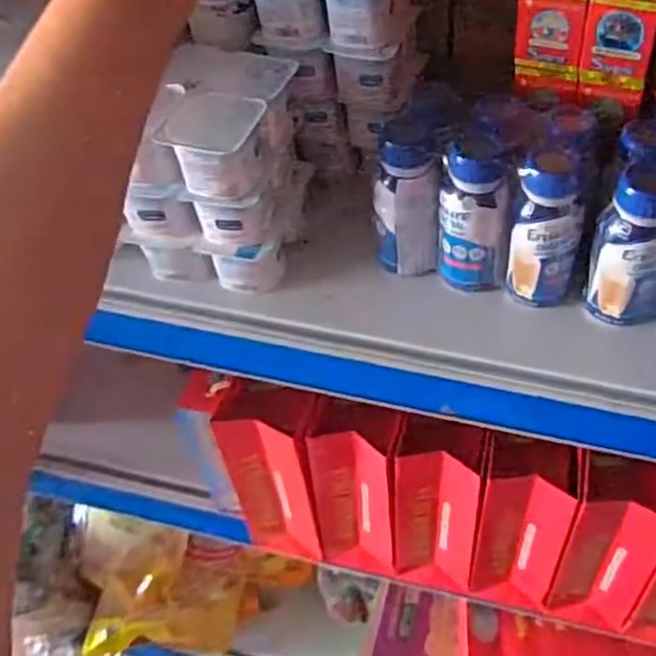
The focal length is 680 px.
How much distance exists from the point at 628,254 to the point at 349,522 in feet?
1.432

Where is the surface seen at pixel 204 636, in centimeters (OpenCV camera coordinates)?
(-17.7, 48.4, 127.1)

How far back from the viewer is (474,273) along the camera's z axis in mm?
557

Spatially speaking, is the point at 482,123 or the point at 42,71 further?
the point at 482,123

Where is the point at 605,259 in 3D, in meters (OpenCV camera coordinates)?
(0.211, -0.051, 0.485)

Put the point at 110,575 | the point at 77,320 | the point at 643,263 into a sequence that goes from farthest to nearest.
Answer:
the point at 110,575 → the point at 643,263 → the point at 77,320

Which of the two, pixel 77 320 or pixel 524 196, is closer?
pixel 77 320

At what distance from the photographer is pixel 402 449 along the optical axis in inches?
23.98

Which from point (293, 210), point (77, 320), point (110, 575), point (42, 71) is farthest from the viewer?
point (110, 575)

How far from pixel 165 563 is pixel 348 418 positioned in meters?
0.669

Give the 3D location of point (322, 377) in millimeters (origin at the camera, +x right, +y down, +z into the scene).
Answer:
(1, 35, 566)

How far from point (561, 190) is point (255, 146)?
0.230 metres

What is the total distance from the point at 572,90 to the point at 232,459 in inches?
18.40

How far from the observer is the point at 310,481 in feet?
2.246

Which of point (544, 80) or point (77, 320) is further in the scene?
point (544, 80)

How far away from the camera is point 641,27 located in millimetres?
462

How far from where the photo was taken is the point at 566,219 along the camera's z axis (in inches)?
18.78

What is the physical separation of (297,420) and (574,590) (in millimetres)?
332

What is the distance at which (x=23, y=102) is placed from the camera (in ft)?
0.767

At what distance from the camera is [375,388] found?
21.86 inches

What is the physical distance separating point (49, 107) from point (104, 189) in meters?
0.035

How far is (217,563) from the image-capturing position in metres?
1.266

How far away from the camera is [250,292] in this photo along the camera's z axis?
60.1 centimetres
